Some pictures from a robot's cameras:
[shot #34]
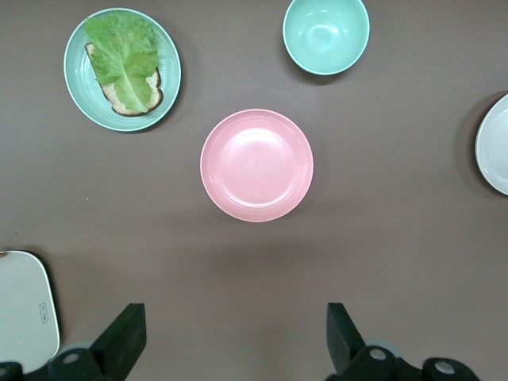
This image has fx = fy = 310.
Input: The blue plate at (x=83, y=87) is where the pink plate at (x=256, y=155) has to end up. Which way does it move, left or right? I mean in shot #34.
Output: left
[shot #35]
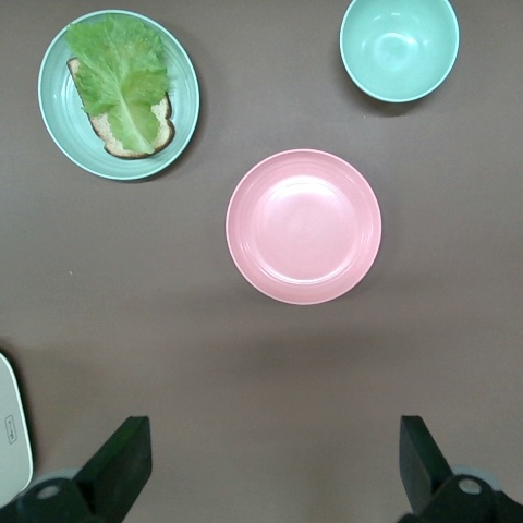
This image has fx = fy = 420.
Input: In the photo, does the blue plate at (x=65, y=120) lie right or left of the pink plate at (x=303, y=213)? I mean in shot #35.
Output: left
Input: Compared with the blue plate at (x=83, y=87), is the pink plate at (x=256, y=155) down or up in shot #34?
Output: down
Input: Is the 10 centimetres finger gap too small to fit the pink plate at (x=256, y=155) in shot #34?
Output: Yes.
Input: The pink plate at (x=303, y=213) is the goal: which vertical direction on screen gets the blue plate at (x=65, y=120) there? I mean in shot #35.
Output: down
